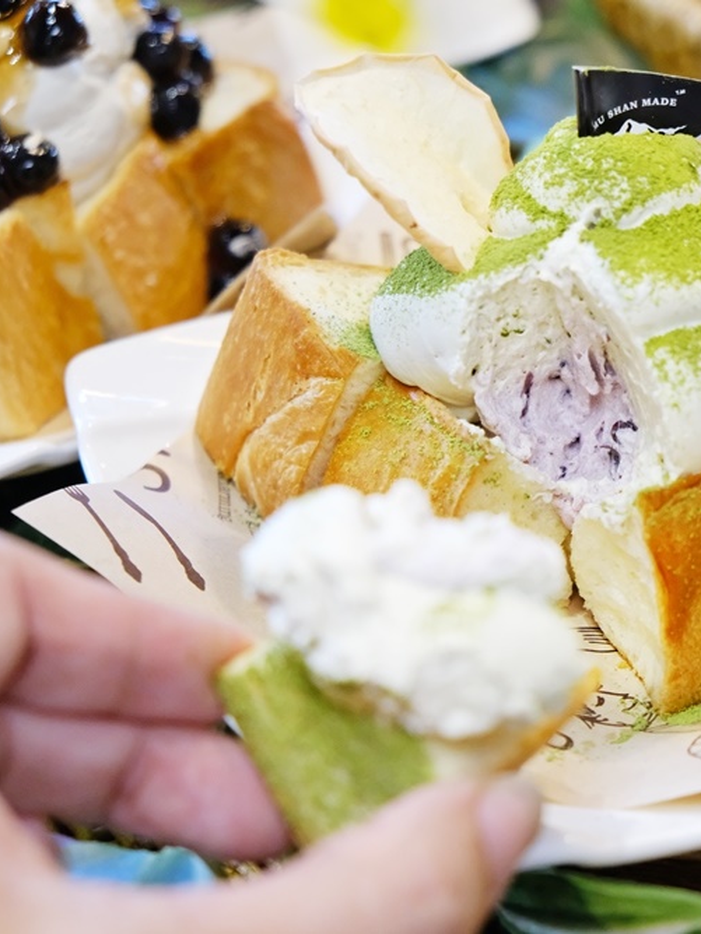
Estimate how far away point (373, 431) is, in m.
0.443
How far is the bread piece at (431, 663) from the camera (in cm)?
33.0
